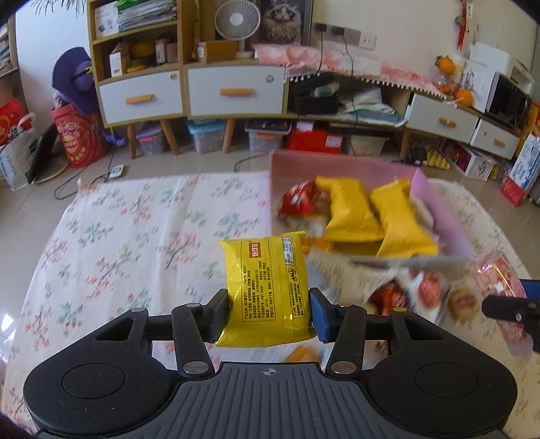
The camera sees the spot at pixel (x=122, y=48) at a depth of 68 centimetres.
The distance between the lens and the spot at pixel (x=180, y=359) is 6 centimetres.
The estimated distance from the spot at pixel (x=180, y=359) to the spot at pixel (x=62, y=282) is 28 centimetres.
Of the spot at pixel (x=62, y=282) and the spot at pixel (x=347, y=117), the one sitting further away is the spot at pixel (x=347, y=117).
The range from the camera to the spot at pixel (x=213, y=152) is 107 centimetres.
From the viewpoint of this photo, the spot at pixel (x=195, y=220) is 31 centimetres away.
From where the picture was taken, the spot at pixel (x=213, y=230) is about 30 centimetres away.
